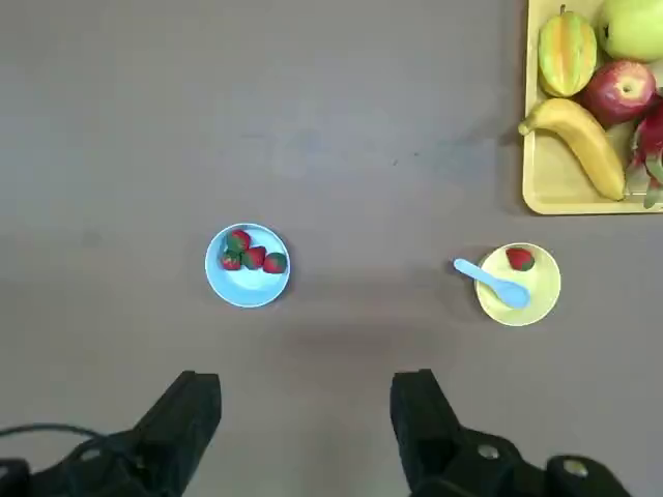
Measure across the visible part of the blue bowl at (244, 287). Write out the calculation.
True size ≈ 11.9 cm
Edges: (247, 224), (247, 307)
Size in pixels = 307 − 224 = 83 px
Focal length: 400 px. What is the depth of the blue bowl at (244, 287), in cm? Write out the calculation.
Depth = focal length × true size / size in pixels = 400 × 11.9 / 83 = 57.3 cm
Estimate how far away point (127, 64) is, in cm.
57.0
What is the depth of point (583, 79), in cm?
51.3
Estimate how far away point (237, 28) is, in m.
0.562
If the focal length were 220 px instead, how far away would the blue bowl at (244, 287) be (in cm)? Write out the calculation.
Depth = focal length × true size / size in pixels = 220 × 11.9 / 83 = 31.5 cm
